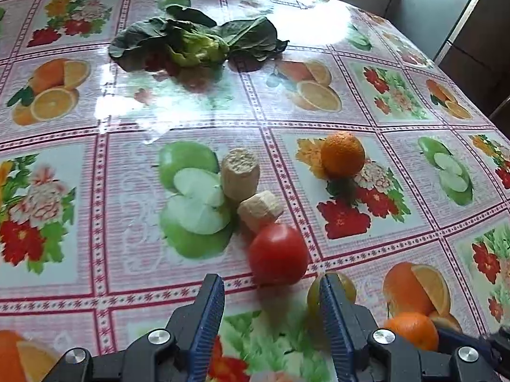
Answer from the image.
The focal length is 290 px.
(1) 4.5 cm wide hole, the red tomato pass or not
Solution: yes
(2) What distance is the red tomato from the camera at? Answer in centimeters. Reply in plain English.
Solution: Seen from the camera, the red tomato lies at a depth of 14.1 cm.
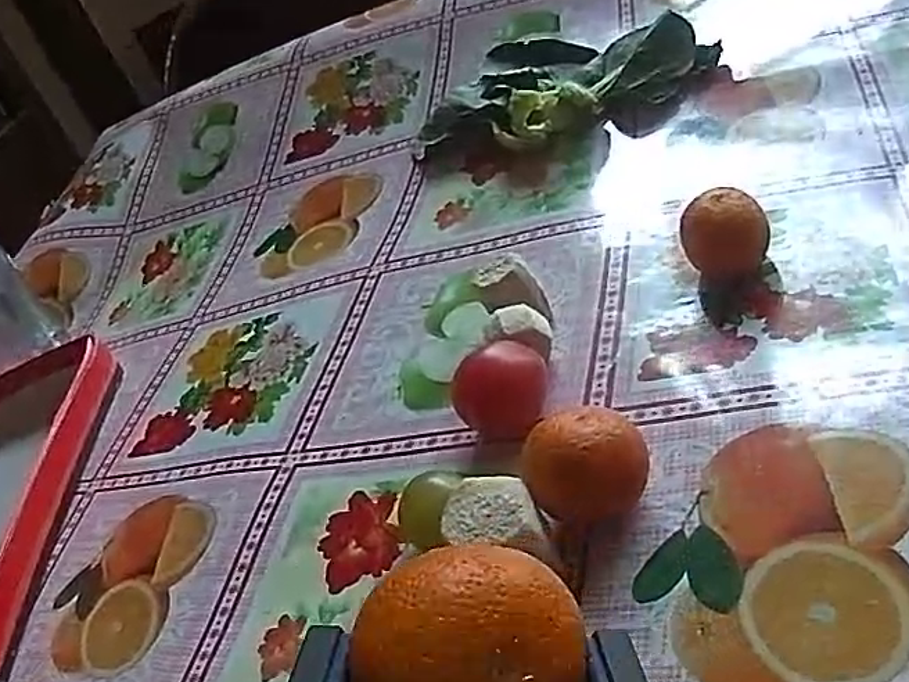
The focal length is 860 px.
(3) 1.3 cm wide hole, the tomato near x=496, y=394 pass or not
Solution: no
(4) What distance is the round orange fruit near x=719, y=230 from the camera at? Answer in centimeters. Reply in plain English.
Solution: Seen from the camera, the round orange fruit near x=719, y=230 lies at a depth of 29.2 cm.
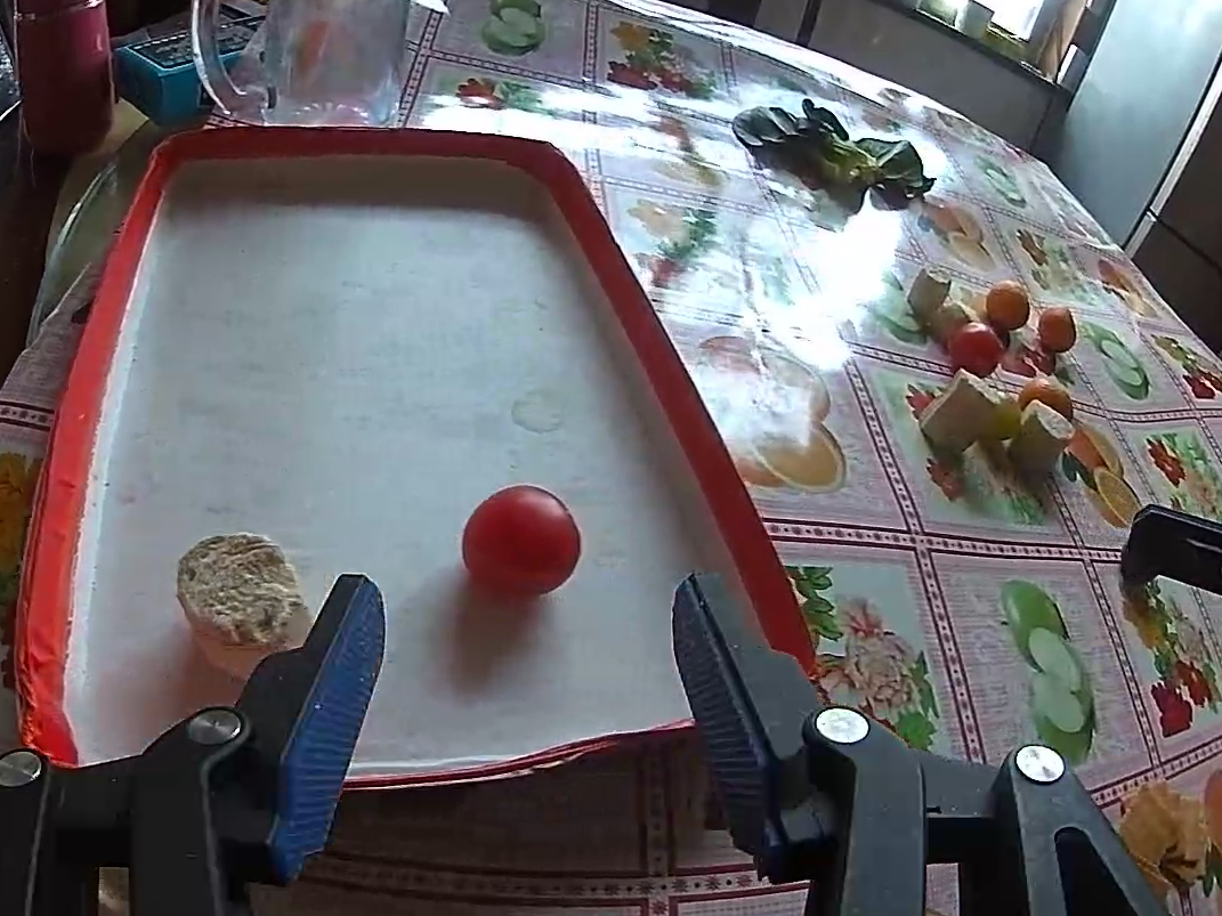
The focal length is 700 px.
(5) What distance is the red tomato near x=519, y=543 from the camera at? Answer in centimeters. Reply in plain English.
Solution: Seen from the camera, the red tomato near x=519, y=543 lies at a depth of 18.8 cm.
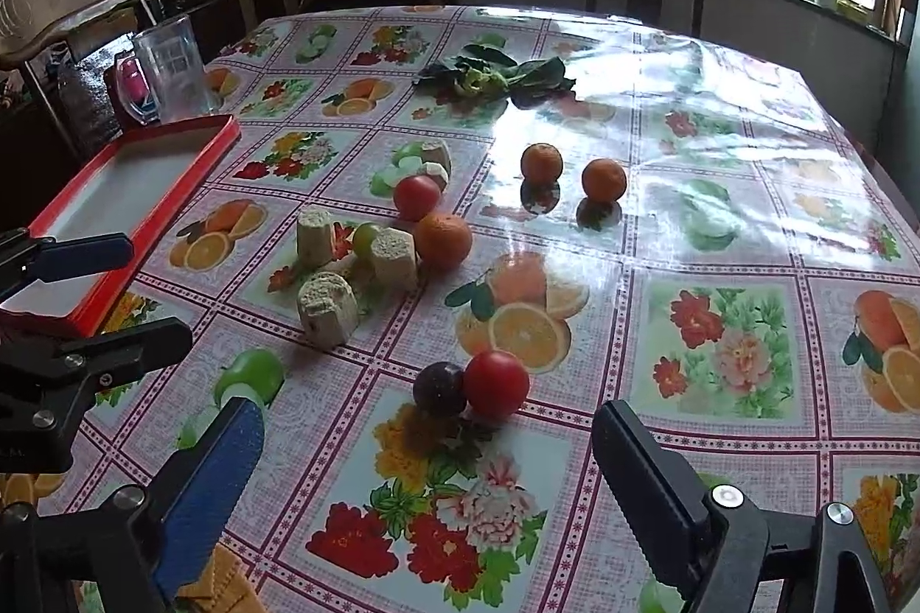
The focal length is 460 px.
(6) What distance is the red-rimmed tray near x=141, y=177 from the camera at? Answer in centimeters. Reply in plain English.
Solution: Seen from the camera, the red-rimmed tray near x=141, y=177 lies at a depth of 43.7 cm.
